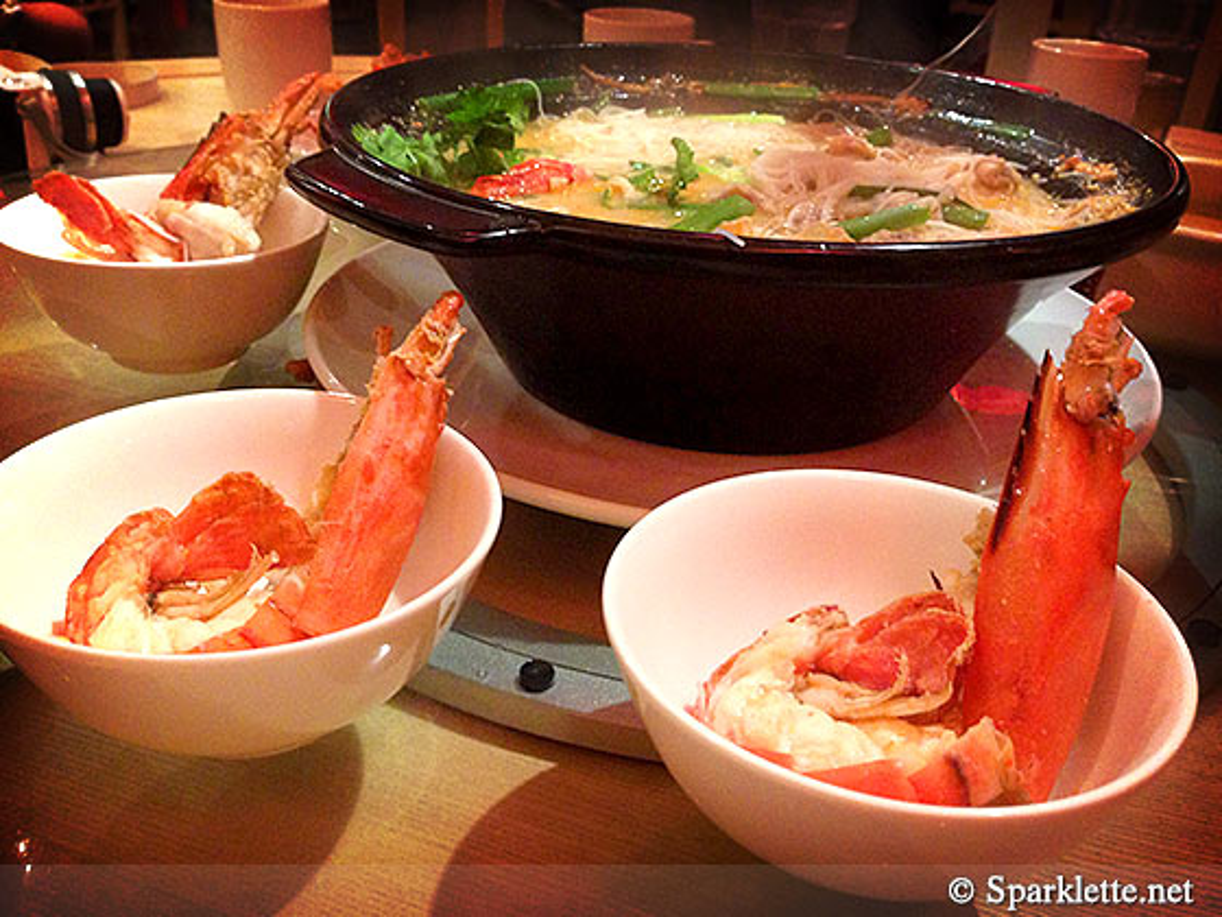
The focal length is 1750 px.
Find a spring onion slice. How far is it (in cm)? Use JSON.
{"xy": [712, 212], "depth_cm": 55.7}
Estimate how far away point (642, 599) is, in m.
0.407
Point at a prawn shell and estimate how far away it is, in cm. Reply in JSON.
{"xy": [1046, 584], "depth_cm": 38.8}
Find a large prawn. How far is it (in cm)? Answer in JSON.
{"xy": [950, 658], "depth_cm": 39.1}
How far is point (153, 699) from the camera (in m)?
0.378
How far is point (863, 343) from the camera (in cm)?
49.1
